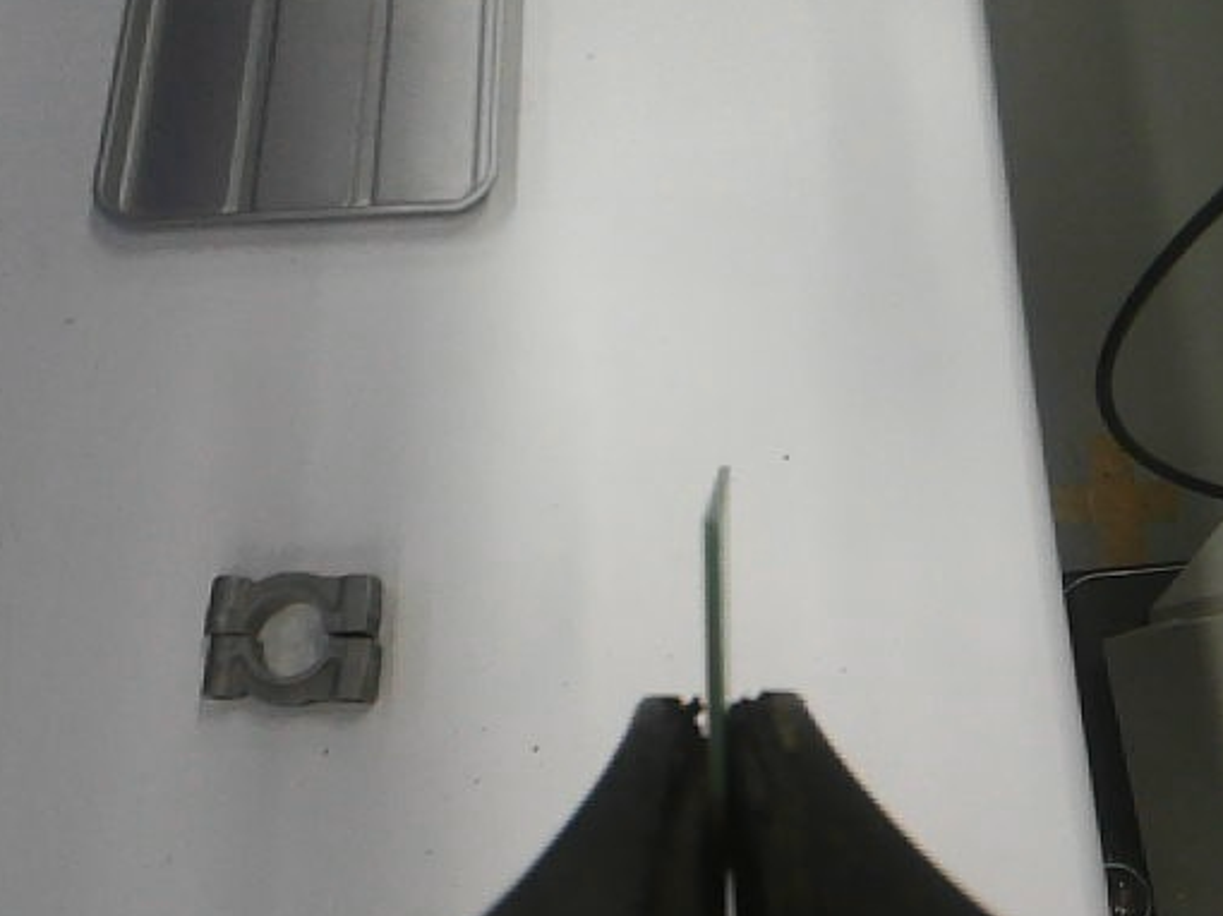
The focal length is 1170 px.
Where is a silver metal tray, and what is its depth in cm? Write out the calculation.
Position in the image: (267, 104)
Endpoints: (109, 105), (495, 105)
Apparent size = 495 - 109 = 386 px
Real size: about 14.1 cm
Distance from the camera = focal length * real size / apparent size = 1170 * 14.1 / 386 = 42.7 cm
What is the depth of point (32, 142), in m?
0.440
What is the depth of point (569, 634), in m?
0.369
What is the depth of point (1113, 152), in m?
1.289
